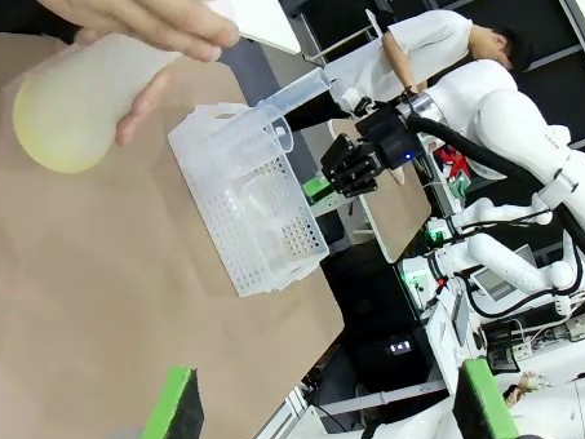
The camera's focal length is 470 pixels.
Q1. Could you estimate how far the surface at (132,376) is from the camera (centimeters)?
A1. 46.2 cm

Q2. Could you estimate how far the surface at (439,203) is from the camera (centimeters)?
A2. 363.8 cm

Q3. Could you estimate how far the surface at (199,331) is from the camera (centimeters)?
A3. 58.0 cm

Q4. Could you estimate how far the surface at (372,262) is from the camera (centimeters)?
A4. 204.9 cm

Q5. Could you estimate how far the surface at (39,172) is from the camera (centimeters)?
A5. 45.7 cm

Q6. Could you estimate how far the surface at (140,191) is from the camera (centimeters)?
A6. 58.7 cm

